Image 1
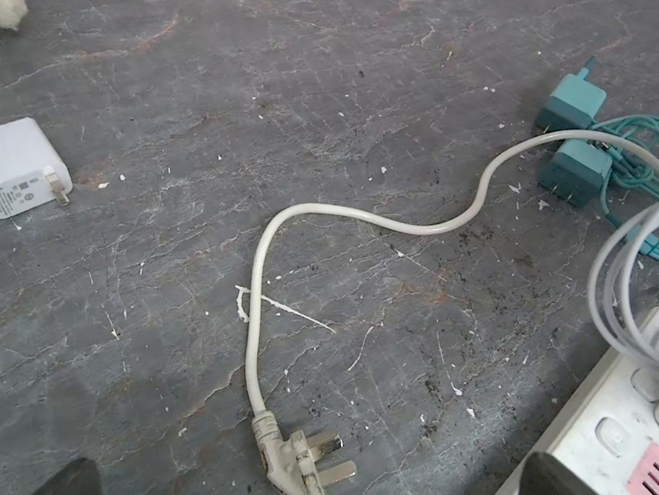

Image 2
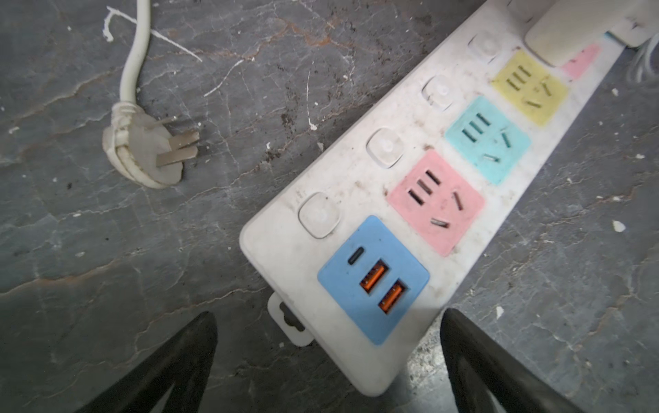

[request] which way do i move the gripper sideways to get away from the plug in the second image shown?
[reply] Right
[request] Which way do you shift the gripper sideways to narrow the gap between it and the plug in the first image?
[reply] Right
